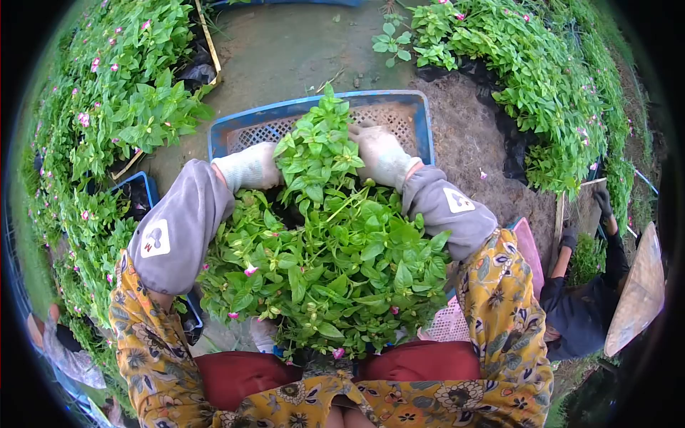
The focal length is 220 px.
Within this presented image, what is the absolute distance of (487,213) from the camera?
0.816 ft

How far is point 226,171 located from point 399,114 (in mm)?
326

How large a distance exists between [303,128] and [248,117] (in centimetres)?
17.3

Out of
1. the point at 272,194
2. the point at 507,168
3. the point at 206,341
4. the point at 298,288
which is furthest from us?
the point at 206,341

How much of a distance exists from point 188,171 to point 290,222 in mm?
194

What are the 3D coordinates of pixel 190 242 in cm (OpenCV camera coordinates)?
(-16.9, 3.8, 20.4)

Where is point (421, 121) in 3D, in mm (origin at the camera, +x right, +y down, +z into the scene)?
(149, -161, 363)

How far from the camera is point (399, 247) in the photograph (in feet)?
0.809

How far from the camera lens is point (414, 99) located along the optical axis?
0.347m

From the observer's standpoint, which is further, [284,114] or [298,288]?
[284,114]

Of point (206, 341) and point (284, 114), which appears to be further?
point (206, 341)

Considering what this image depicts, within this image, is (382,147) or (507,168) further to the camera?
(507,168)

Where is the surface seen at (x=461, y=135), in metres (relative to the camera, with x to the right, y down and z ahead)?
(0.287, -0.173, 0.442)

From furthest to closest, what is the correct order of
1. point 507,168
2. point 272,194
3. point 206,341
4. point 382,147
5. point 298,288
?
point 206,341, point 507,168, point 272,194, point 382,147, point 298,288

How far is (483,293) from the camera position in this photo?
19.7cm

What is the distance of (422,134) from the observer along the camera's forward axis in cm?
37.3

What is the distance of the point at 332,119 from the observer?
276 mm

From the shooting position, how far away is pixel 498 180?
1.538ft

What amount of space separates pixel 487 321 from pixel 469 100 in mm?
491

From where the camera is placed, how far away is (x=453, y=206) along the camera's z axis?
0.869ft

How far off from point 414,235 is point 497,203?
16.53 inches

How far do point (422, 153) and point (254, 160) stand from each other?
0.296 m

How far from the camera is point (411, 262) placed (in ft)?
0.804
